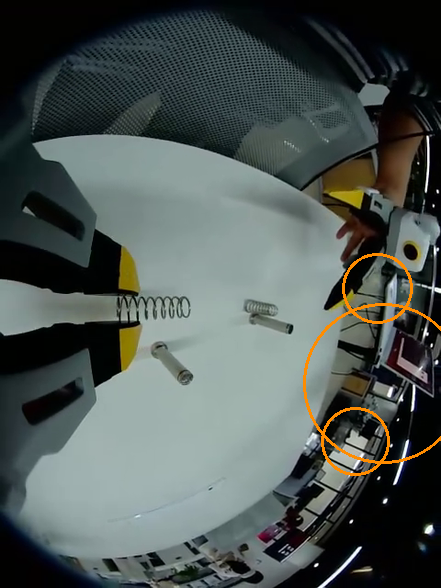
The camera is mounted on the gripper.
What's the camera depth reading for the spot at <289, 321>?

It's 31.0 centimeters away.

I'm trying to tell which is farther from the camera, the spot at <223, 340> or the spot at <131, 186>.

It's the spot at <223, 340>.

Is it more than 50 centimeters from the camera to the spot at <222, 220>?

Nope

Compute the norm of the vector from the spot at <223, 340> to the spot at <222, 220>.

It comes to 13.6 centimeters.

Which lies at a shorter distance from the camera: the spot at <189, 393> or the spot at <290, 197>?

Pretty sure it's the spot at <189, 393>.

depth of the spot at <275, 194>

Close to 24.1 centimeters.

